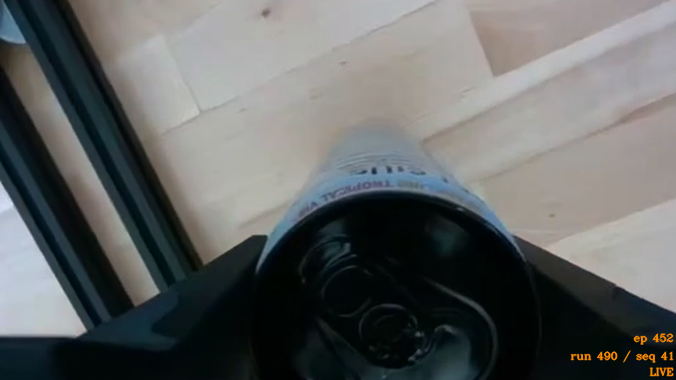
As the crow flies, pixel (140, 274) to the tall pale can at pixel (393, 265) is 22.0 centimetres.
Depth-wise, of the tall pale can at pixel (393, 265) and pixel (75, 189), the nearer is the tall pale can at pixel (393, 265).
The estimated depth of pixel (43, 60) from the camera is 21.7 centimetres.
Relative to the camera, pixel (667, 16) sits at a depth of 20.1 centimetres.
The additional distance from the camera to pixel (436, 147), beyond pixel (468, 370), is 14.3 centimetres.
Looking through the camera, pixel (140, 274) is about 25.6 centimetres away.
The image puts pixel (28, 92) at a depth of 23.6 centimetres.
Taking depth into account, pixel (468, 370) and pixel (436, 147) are 15.6 centimetres apart.
